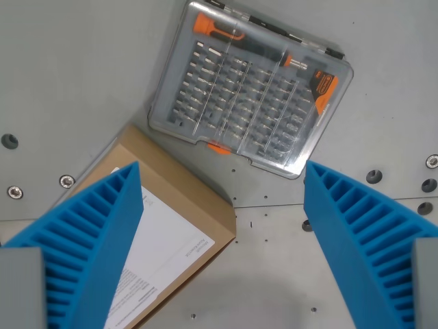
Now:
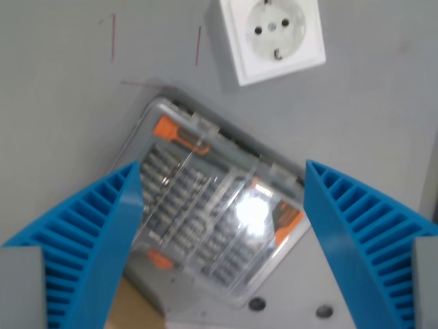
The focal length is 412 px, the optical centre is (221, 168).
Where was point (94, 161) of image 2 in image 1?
[148, 72]
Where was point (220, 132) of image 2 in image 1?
[251, 19]
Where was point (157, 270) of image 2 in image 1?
[218, 164]
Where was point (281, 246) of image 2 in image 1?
[323, 113]
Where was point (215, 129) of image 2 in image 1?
[246, 16]
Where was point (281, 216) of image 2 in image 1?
[318, 84]
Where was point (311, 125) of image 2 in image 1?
out of view
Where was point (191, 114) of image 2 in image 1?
[223, 7]
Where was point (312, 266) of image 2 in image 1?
[354, 134]
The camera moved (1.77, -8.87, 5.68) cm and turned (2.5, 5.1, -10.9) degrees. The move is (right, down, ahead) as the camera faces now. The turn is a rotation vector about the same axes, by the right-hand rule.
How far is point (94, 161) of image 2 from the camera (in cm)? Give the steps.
Match in image 1: (148, 72)
Lens distortion: small
Corrected for the turn = (148, 72) rotated by (-2.5, -5.1, 10.9) degrees = (129, 74)
Parallax in y = 74 - 161 = -87 px
Pixels from centre = 74 - 168 = -94 px
Depth = (focal length * move down - pixels from centre * move ahead) / parallax = (412 * (-8.87) - (-94) * 5.68) / (-87) = (-3654.44 - (-533.92)) / (-87) = -3120.52 / (-87) = 35.9 cm
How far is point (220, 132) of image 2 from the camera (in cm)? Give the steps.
Match in image 1: (251, 19)
Lens distortion: small
Corrected for the turn = (251, 19) rotated by (-2.5, -5.1, 10.9) degrees = (240, 44)
Parallax in y = 44 - 132 = -88 px
Pixels from centre = 44 - 168 = -124 px
Depth = (focal length * move down - pixels from centre * move ahead) / parallax = (412 * (-8.87) - (-124) * 5.68) / (-88) = (-3654.44 - (-704.32)) / (-88) = -2950.12 / (-88) = 33.5 cm
